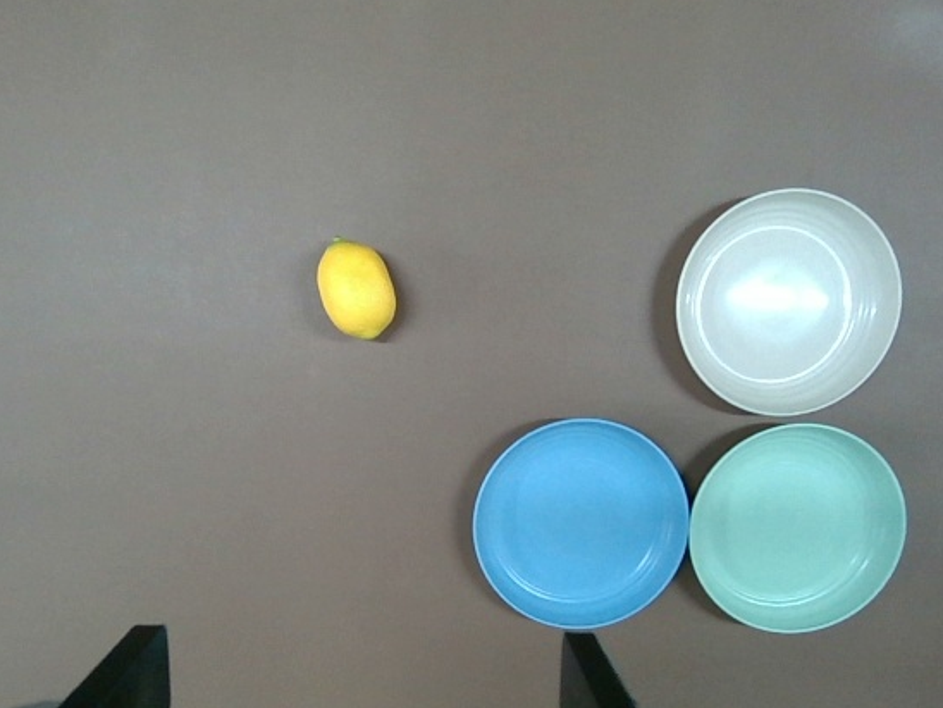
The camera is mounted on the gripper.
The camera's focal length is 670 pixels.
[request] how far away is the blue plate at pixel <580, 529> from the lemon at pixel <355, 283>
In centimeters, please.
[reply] 31.0 centimetres
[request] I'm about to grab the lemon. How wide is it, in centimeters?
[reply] 6.0 centimetres
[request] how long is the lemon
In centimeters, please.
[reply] 8.7 centimetres
